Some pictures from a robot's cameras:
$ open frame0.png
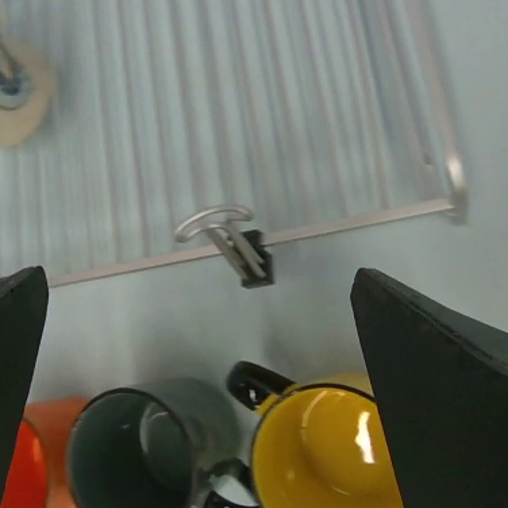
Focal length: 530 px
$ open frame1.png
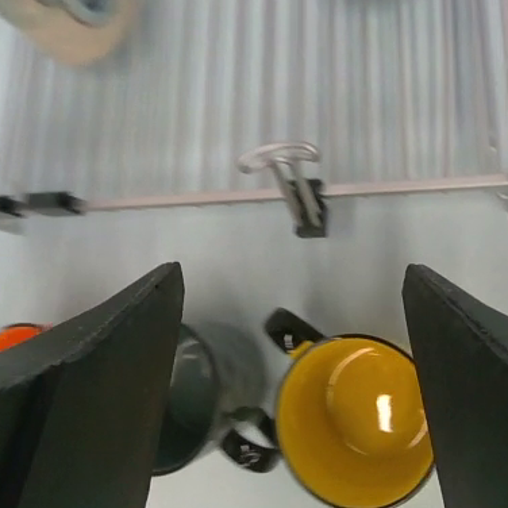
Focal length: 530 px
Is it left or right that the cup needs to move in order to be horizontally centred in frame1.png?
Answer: left
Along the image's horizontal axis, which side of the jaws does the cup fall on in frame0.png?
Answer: left
